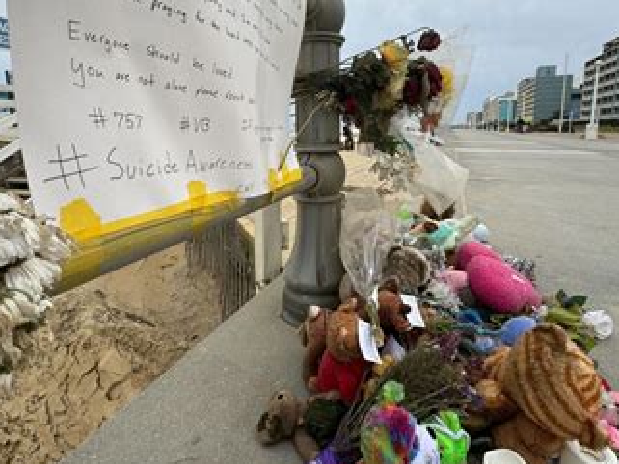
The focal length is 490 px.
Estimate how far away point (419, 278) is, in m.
1.25
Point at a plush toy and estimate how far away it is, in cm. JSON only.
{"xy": [542, 395], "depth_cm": 80.1}
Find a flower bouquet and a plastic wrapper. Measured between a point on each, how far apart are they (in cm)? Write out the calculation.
Flower bouquet: at (384, 87), depth ≈ 121.5 cm
Plastic wrapper: at (367, 247), depth ≈ 112.7 cm
Offset in the image plane ≈ 39.1 cm
Depth offset = 121.5 - 112.7 = 8.8 cm
Straight-line distance = sqrt(offset in the image plane^2 + depth offset^2) = sqrt(39.1^2 + 8.8^2) = 40.1 cm
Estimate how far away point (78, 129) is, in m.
0.62
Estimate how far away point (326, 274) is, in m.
1.32
